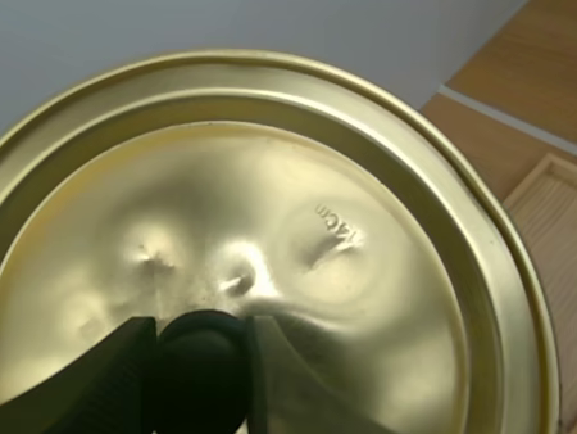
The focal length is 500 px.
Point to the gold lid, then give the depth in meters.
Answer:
[227,292], 0.150 meters

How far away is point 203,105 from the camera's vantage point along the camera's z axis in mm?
152

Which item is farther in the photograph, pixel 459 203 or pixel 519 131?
pixel 519 131

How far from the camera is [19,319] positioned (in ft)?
0.497

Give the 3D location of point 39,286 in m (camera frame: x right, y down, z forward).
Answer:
(-0.079, 0.022, 0.153)

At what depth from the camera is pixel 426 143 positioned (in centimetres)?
14.6

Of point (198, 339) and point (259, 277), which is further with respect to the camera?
point (259, 277)

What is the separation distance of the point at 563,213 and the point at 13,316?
56.4cm

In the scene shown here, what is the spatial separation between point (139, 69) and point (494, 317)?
0.125m

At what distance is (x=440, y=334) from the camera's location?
5.81 inches

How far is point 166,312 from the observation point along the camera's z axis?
0.490 feet

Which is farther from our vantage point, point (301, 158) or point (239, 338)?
point (301, 158)

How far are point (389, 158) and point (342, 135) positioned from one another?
0.050ft

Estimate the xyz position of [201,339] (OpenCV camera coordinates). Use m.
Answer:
(-0.020, 0.028, 0.114)

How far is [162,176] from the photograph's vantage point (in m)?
0.155

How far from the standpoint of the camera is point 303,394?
0.264 ft

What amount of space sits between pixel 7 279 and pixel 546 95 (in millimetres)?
674

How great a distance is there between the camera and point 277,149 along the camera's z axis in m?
0.155
